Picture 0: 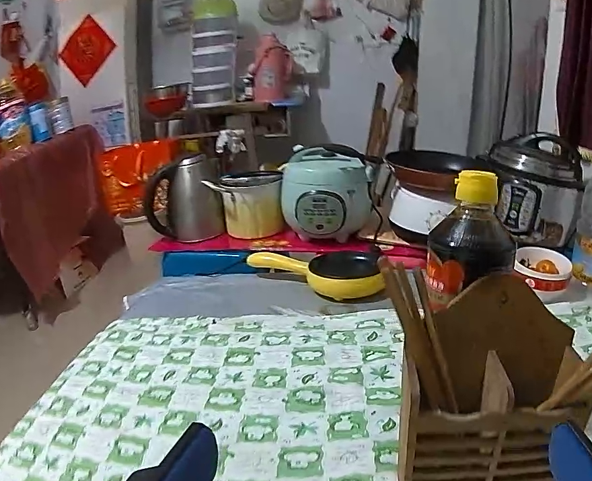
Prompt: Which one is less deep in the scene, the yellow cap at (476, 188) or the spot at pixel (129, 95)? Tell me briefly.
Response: Closer: the yellow cap at (476, 188)

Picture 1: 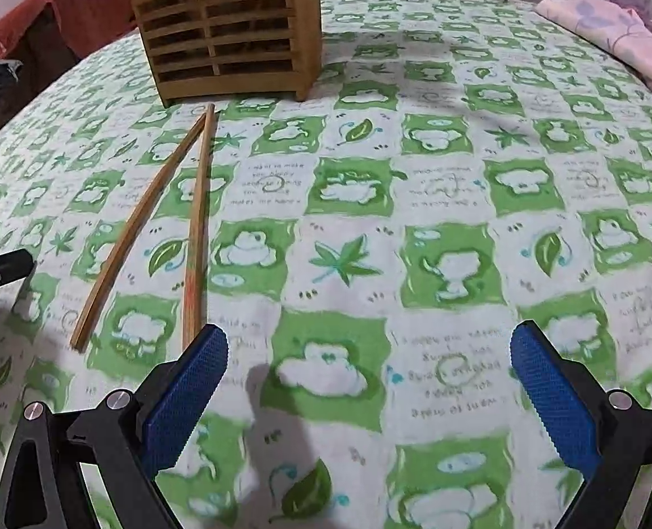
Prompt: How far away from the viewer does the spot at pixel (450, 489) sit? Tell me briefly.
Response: Roughly 9.5 centimeters from the viewpoint.

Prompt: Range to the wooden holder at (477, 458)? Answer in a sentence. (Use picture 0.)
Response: Its depth is about 25.3 centimeters.

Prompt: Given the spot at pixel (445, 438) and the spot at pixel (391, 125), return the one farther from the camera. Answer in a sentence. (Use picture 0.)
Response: I'd go with the spot at pixel (391, 125).

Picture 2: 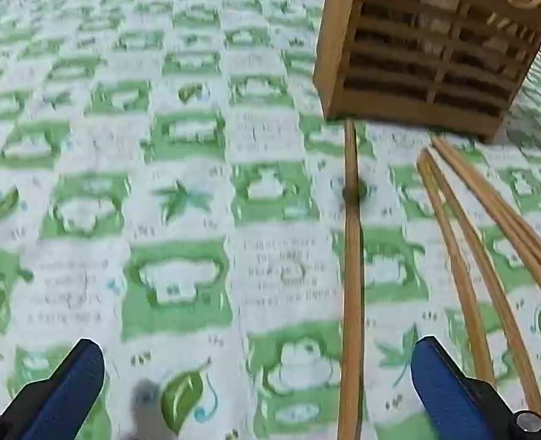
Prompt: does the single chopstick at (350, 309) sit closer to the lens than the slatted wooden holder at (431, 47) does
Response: Yes.

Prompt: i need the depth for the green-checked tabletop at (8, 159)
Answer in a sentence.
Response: The depth is 18.6 centimeters.

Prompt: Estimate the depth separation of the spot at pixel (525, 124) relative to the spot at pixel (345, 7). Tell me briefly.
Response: 9.9 centimeters.

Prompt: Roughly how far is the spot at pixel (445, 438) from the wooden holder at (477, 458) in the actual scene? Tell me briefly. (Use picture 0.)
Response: About 3.5 centimeters apart.

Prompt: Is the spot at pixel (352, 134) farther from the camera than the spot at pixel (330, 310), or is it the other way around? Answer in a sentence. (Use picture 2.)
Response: That would be the spot at pixel (352, 134).

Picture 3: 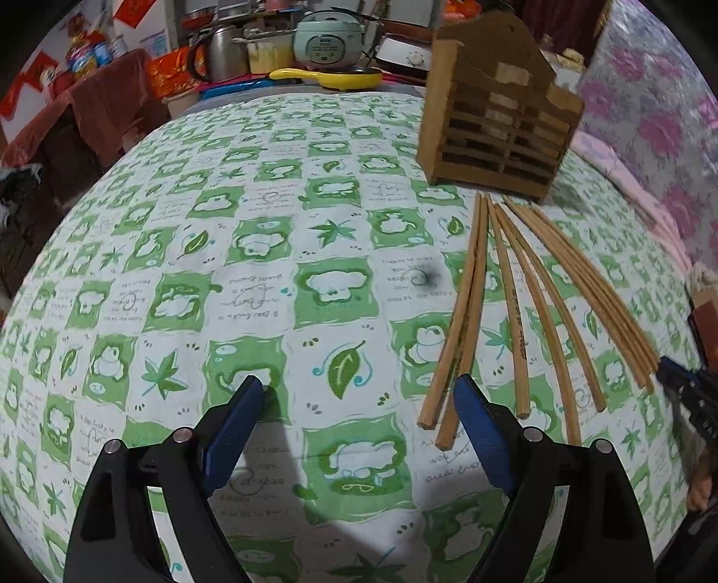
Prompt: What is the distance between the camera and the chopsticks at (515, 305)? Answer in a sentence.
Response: The chopsticks at (515, 305) sit about 15.7 centimeters away.

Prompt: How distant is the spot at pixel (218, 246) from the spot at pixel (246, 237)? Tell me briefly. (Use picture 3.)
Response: Somewhere around 2.0 centimeters.

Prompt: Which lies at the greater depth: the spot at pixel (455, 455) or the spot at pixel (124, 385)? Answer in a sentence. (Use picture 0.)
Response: The spot at pixel (124, 385) sits farther back.

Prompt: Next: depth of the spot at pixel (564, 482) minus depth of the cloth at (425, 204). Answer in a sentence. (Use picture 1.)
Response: That's about -8.0 centimeters.

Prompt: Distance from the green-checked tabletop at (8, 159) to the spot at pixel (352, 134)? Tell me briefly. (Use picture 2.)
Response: Best guess: 21.3 centimeters.

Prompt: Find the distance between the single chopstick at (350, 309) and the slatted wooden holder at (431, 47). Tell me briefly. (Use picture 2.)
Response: ~17.0 centimeters

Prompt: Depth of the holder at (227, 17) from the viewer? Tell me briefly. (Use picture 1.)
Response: 20.0 centimeters or so.

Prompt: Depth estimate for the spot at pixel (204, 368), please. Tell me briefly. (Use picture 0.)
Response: Depth: 52.7 centimeters.

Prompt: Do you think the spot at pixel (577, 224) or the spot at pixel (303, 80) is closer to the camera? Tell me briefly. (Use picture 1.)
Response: The spot at pixel (577, 224).

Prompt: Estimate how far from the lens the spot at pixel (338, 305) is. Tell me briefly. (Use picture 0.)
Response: 69.7 centimeters from the camera.

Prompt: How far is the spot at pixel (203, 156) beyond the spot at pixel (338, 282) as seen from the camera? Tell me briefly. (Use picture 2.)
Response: 4.0 centimeters.

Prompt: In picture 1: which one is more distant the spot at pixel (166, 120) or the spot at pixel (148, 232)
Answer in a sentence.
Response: The spot at pixel (166, 120) sits farther back.

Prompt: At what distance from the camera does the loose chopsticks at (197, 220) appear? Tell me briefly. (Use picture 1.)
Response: 17.7 centimeters.

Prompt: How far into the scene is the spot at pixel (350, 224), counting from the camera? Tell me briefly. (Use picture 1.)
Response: About 16.4 centimeters.

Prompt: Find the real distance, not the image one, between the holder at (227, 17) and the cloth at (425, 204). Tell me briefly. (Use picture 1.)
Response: approx 19.6 centimeters

